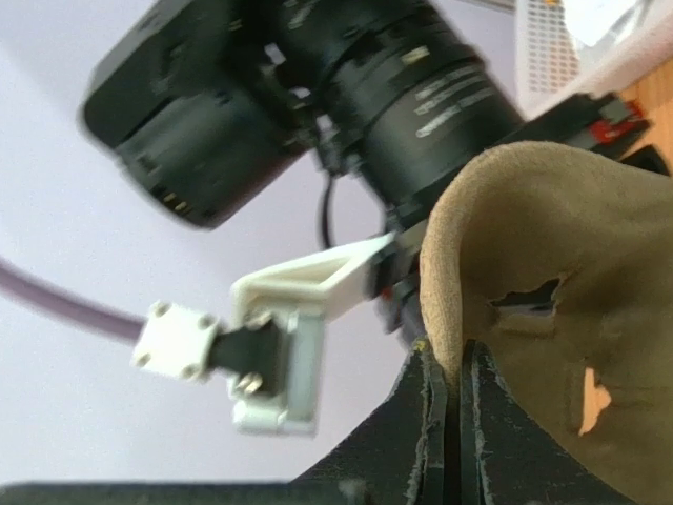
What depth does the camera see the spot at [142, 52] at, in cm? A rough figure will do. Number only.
24
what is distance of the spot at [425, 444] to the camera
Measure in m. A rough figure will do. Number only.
0.09
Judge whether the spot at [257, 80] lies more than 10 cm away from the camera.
Yes.
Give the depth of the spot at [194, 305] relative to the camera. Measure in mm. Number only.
786
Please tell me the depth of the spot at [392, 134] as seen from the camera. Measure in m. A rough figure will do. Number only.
0.22
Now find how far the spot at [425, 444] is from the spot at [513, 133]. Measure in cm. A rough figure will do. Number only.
15
